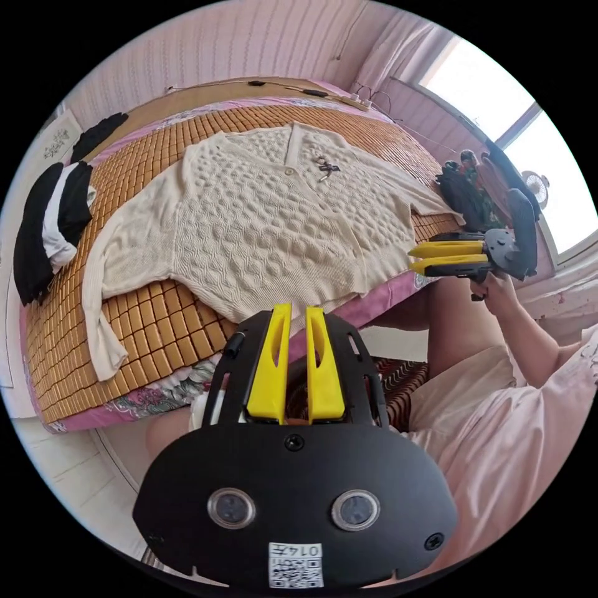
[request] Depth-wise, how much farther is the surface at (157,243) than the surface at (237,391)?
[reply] 0.150 metres
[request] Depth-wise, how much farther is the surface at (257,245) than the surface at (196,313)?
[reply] 0.033 metres
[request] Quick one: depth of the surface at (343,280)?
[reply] 0.263 metres
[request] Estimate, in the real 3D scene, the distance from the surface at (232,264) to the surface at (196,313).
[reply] 0.086 metres
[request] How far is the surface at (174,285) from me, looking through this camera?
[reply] 0.220 metres
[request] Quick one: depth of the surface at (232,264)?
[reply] 0.236 metres
